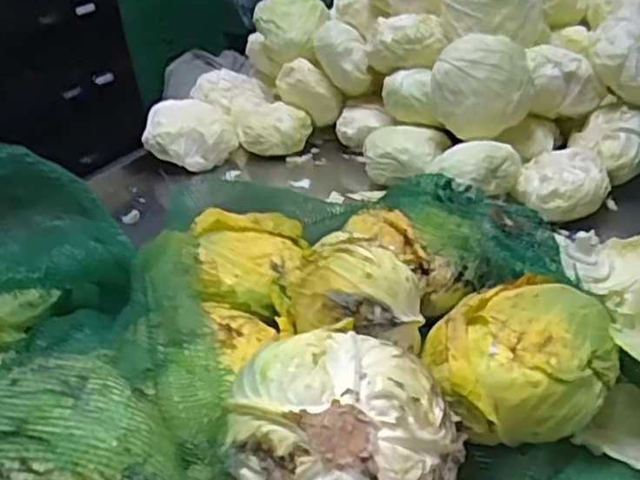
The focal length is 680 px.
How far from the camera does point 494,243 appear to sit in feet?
2.52

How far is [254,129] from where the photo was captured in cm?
141.4

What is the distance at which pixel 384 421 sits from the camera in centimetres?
52.6

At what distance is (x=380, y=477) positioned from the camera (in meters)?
0.50

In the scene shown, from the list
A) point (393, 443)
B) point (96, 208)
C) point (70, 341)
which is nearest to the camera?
point (393, 443)

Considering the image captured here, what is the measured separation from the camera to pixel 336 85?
1.41m

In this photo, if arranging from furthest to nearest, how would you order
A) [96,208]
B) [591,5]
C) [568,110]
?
[591,5] → [568,110] → [96,208]

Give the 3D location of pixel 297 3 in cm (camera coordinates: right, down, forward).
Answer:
(-4.3, -48.3, 145.4)

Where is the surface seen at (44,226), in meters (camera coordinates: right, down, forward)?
(-0.377, -0.017, 0.984)

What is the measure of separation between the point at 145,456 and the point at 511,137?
90.2cm

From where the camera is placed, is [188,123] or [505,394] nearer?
[505,394]

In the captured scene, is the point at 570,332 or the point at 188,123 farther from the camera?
the point at 188,123

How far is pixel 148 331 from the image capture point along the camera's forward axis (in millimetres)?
681

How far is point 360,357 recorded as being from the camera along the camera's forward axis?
1.837 feet

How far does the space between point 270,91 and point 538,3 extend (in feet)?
2.07

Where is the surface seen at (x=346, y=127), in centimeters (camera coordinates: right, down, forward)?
(5.3, -21.9, 135.9)

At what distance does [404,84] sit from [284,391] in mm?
818

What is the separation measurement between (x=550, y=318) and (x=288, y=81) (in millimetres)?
940

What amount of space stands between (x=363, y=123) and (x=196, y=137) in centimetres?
32.4

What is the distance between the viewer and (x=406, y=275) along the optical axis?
0.67m

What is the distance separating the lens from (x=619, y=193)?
1111mm

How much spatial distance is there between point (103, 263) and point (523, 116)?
2.354 ft
